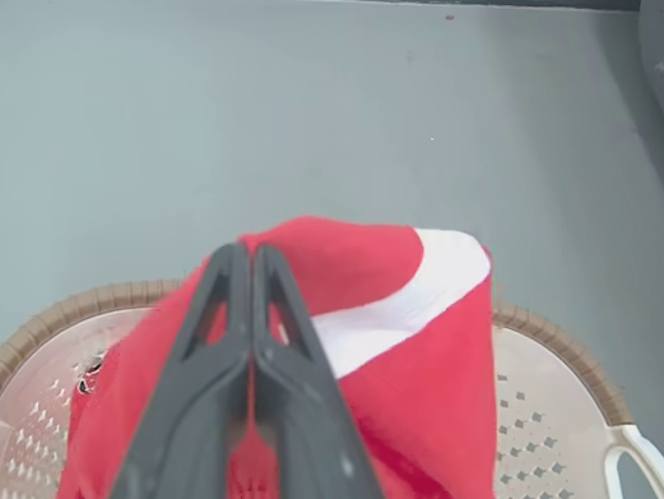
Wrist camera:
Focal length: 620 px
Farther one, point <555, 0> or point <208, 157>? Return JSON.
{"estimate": "point <555, 0>"}
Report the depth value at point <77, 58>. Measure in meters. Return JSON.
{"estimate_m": 0.474}
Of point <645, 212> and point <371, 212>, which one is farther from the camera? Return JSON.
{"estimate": "point <645, 212>"}
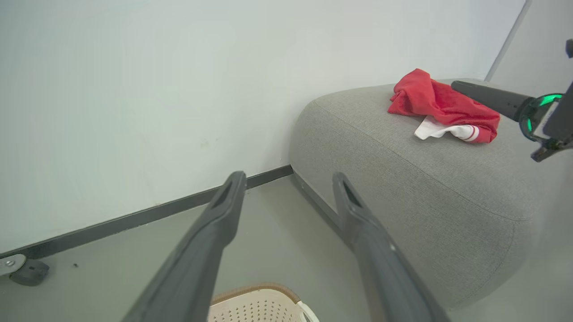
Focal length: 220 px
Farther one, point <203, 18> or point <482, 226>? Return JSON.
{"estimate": "point <203, 18>"}
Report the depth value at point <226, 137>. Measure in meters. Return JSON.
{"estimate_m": 0.587}
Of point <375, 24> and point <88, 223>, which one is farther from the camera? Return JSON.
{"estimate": "point <375, 24>"}
